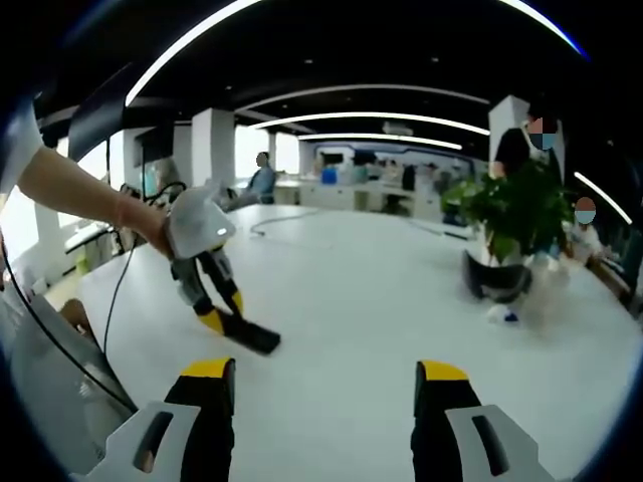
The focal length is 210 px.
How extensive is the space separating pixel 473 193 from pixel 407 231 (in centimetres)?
38.9

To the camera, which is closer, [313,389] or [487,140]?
[313,389]

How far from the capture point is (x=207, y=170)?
3235mm

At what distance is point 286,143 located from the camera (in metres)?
4.768

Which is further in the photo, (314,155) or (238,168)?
(314,155)

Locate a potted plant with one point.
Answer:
[507, 226]

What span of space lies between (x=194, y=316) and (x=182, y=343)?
0.068m

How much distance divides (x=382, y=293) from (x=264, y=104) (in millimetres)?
4510

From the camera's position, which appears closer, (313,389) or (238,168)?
(313,389)

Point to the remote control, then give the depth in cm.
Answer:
[253, 335], 27.4 cm

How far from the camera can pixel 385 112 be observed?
141.12 inches

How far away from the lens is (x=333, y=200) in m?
2.717

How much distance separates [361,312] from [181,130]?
4697 millimetres

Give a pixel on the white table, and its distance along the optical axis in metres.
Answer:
(382, 301), 0.374 metres

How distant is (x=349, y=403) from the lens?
19.4 centimetres

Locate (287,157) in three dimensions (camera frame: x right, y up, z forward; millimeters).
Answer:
(-882, 2598, 4909)

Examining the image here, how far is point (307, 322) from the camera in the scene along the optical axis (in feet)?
1.053

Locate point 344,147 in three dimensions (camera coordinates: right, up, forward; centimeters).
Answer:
(55.0, 289.3, 491.5)

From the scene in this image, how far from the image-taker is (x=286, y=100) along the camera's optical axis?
10.753ft

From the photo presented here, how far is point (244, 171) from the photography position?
13.877 ft
